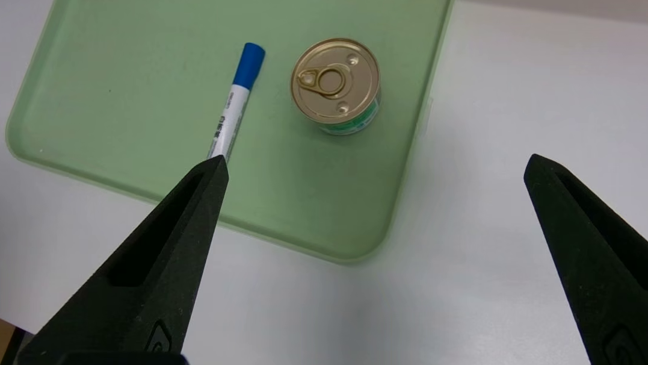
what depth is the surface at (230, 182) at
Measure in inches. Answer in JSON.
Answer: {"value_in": 13.0}
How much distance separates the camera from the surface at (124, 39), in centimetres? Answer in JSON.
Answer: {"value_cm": 38.3}
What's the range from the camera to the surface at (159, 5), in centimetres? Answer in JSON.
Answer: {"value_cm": 38.0}
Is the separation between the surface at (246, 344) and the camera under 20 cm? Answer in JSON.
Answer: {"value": false}
